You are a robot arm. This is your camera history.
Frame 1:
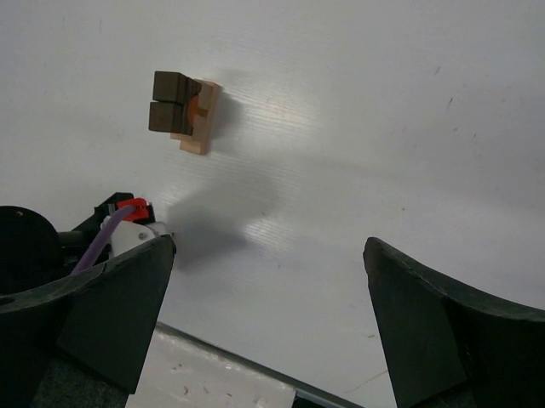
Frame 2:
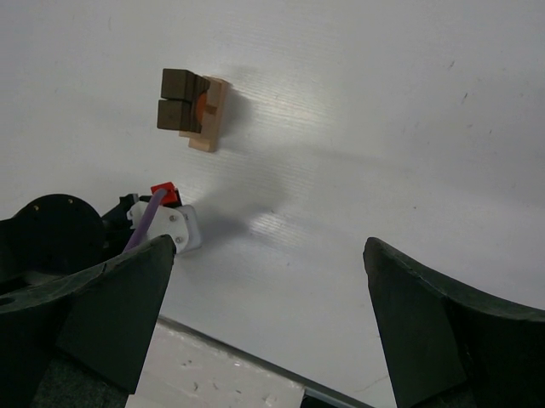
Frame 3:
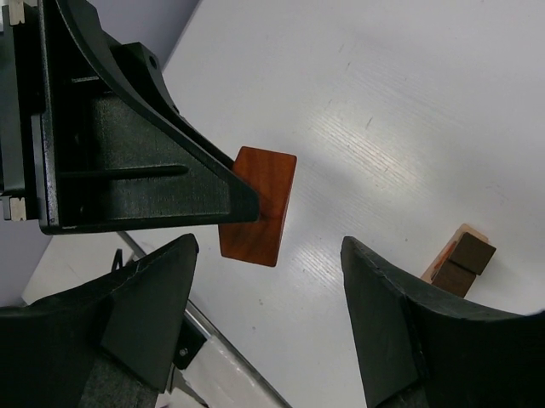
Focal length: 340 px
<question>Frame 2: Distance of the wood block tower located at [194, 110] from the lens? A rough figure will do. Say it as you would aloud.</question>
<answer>Three hundred fifty-four millimetres.</answer>
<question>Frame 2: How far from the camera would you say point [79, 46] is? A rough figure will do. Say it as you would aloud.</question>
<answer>Four hundred seventy-two millimetres.</answer>
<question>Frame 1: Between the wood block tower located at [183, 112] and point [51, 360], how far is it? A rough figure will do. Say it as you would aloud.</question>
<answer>Three hundred fourteen millimetres.</answer>
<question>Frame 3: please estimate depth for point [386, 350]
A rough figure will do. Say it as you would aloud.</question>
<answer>Eighty-three millimetres.</answer>
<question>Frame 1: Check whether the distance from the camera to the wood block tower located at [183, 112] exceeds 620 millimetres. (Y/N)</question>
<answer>N.</answer>
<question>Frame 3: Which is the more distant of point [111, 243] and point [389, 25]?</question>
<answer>Point [111, 243].</answer>
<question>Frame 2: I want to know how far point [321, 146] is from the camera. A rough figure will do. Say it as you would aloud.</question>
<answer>Three hundred eighty-seven millimetres.</answer>
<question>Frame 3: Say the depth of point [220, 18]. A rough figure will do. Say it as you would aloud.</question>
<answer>Five hundred fifty-seven millimetres.</answer>
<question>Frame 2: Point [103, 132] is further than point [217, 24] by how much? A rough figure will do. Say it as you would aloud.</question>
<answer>Sixty-eight millimetres.</answer>
